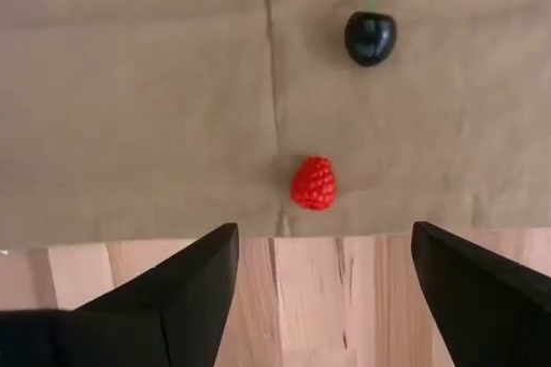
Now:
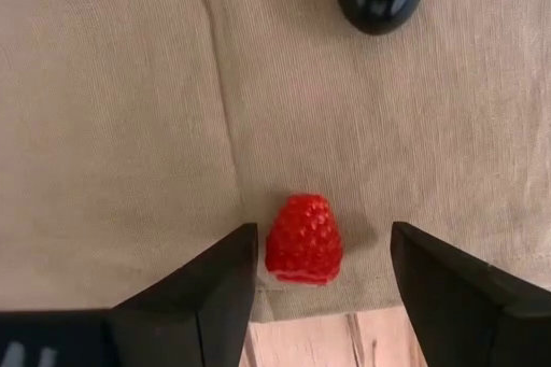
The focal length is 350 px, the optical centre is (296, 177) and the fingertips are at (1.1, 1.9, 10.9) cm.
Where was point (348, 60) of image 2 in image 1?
[349, 81]
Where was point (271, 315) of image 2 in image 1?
[289, 233]
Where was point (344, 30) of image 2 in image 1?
[349, 63]
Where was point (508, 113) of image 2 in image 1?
[444, 120]
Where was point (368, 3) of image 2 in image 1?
[363, 48]
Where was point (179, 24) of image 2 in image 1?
[252, 49]
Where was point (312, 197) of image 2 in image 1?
[322, 159]
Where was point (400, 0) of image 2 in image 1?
[380, 48]
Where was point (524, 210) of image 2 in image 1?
[452, 181]
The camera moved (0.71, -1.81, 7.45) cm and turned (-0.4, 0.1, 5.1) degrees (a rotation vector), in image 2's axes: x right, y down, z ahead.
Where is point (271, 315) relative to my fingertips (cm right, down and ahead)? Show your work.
In image 1: (289, 233)
Lens distortion: small
Corrected for the turn = (289, 233) rotated by (0.4, -0.1, -5.1) degrees = (293, 231)
Parallax in y = 231 - 315 = -84 px
Pixels from centre = 231 - 177 = 54 px
Depth = (focal length * move down - pixels from centre * move ahead) / parallax = (350 * (-1.81) - 54 * 7.45) / (-84) = (-633.5 - 402.3) / (-84) = -1035.8 / (-84) = 12.3 cm
Right of the camera = (x - centre x) * depth / focal length = (271 - 296) * 12.3 / 350 = -0.9 cm
Down from the camera = (y - centre y) * depth / focal length = (315 - 177) * 12.3 / 350 = 4.8 cm
Offset = (right, down, depth) - fingertips = (-0.9, 4.8, 12.3) - (1.1, 1.9, 10.9) = (-2.0, 2.9, 1.4) cm
Between the fingers? no
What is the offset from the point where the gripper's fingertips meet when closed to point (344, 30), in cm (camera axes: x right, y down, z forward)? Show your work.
In image 1: (349, 63)
Lens distortion: small
Corrected for the turn = (349, 63) rotated by (0.4, -0.1, -5.1) degrees = (338, 56)
Parallax in y = 56 - 30 = 26 px
Pixels from centre = 56 - 177 = -121 px
Depth = (focal length * move down - pixels from centre * move ahead) / parallax = (350 * (-1.81) - (-121) * 7.45) / 26 = (-633.5 - (-901.45)) / 26 = 267.95 / 26 = 10.3 cm
Right of the camera = (x - centre x) * depth / focal length = (344 - 296) * 10.3 / 350 = 1.4 cm
Down from the camera = (y - centre y) * depth / focal length = (30 - 177) * 10.3 / 350 = -4.3 cm
Offset = (right, down, depth) - fingertips = (1.4, -4.3, 10.3) - (1.1, 1.9, 10.9) = (0.3, -6.2, -0.6) cm
Between the fingers? no
